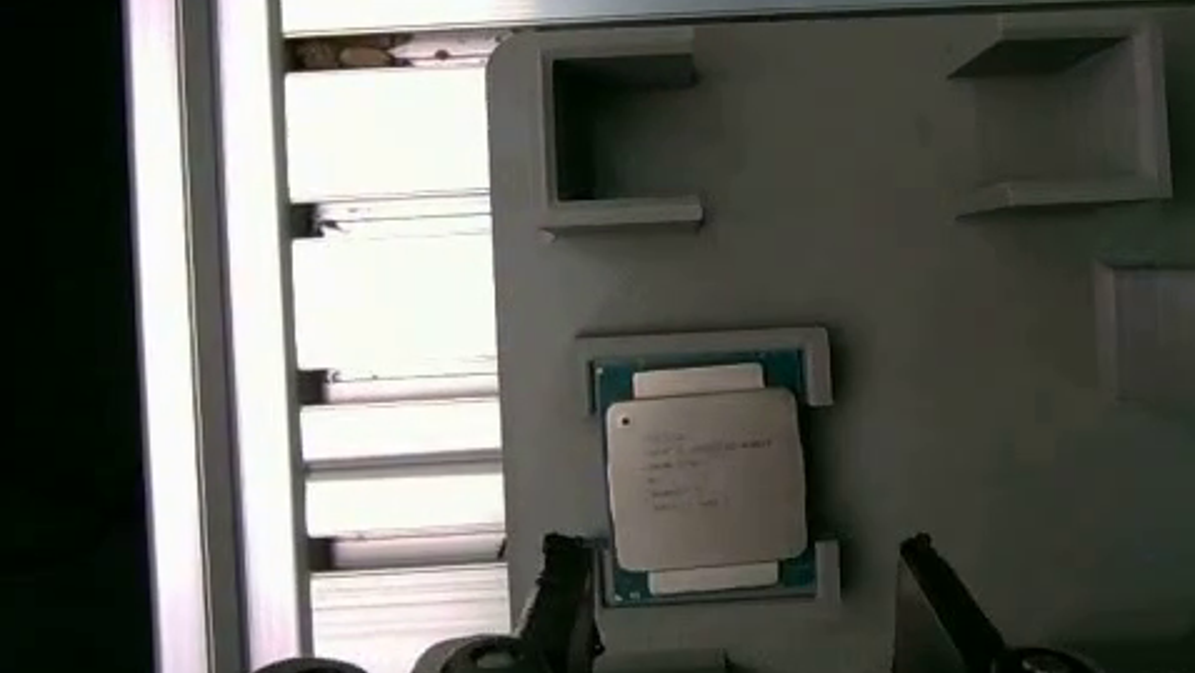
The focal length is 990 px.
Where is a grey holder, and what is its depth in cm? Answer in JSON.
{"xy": [1071, 101], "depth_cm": 22.7}
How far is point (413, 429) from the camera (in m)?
0.24
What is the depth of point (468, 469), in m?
0.24
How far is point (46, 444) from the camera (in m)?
1.06
